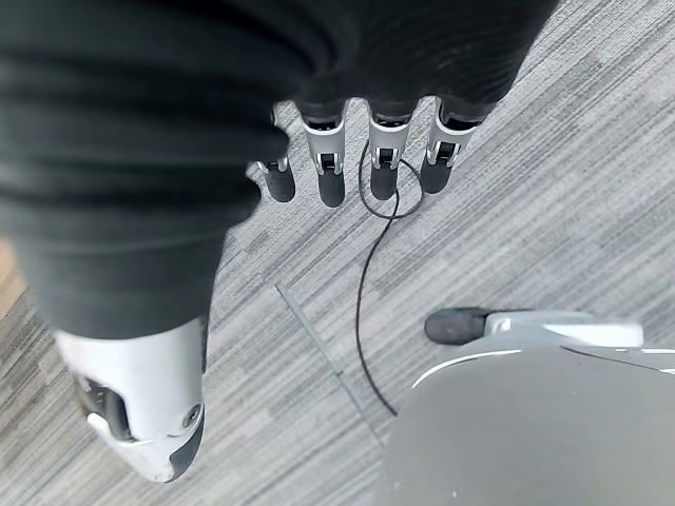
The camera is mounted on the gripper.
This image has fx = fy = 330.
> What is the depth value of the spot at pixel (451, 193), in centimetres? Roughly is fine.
~59 cm
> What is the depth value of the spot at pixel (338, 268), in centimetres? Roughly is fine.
~66 cm
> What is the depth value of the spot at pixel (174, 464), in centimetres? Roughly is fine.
~9 cm
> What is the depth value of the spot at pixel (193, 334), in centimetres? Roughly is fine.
~7 cm
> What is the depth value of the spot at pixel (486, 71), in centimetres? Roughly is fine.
~9 cm
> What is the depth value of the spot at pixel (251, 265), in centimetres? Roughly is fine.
~73 cm
